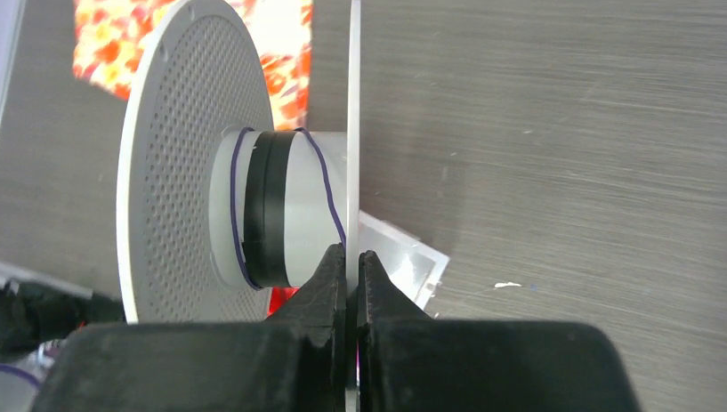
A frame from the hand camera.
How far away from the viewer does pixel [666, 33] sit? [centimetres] The distance between the lens and pixel [666, 33] is 42.1 centimetres.
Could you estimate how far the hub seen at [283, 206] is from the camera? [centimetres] The distance between the lens and the hub seen at [283, 206] is 16.0 centimetres.
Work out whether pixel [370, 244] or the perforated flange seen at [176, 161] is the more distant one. Of pixel [370, 244] and the perforated flange seen at [176, 161], the camera is farther from pixel [370, 244].
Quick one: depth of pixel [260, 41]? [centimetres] The camera is separated from pixel [260, 41] by 52.0 centimetres.
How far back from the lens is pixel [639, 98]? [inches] From where the picture was taken, pixel [639, 98] is about 16.7 inches away.
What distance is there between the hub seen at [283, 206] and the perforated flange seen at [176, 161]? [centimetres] A string stretched from the hub seen at [283, 206] to the perforated flange seen at [176, 161] would measure 4.4 centimetres.
